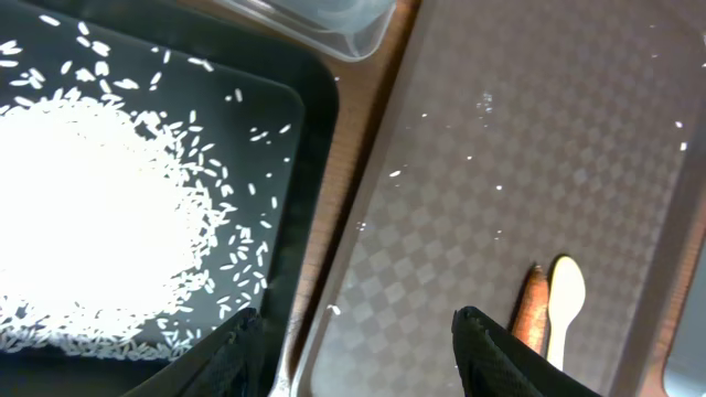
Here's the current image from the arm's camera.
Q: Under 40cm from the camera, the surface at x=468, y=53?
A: yes
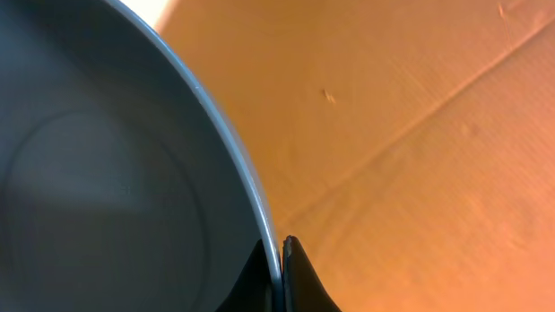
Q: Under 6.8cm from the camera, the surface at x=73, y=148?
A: no
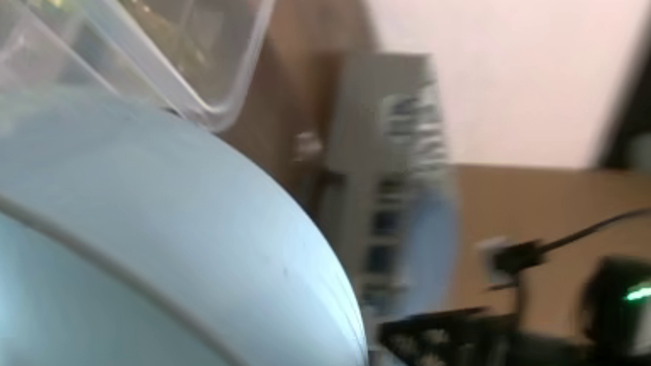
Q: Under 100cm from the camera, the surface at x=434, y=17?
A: yes
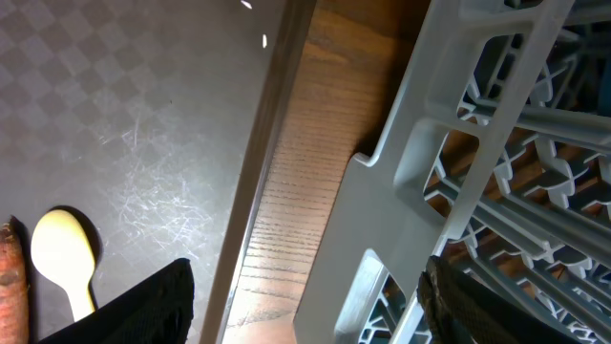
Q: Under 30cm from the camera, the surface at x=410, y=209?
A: yes
